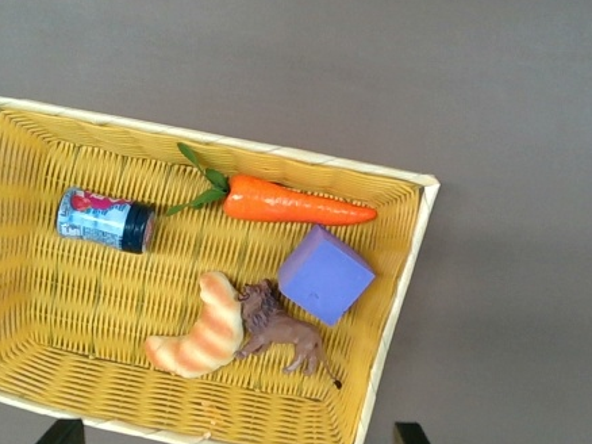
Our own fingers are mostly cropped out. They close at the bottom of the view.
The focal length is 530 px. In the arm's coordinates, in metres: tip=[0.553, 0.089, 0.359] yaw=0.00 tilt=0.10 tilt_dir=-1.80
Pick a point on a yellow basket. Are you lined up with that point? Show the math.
Yellow basket: pixel (12, 322)
Going straight down, the gripper lands at: (272, 226)
Error right in the image ≈ -0.266 m
Error up in the image ≈ -0.095 m
Image right, in the arm's axes = (cos(yaw), sin(yaw)) = (cos(0.00), sin(0.00)) = (1.000, 0.000)
Image up, in the arm's axes = (-sin(yaw), cos(yaw)) = (0.000, 1.000)
Move = error right · image right + error up · image up = -0.266 · (1.000, 0.000) + (-0.095) · (0.000, 1.000) = (-0.266, -0.095) m
Target = tip + move = (0.553, 0.089) + (-0.266, -0.095) = (0.287, -0.006) m
Distance to move = √((-0.266)² + (-0.095)²) = 0.282 m
Lined up (within 0.02 m)? 0.282 ≥ 0.02, so no
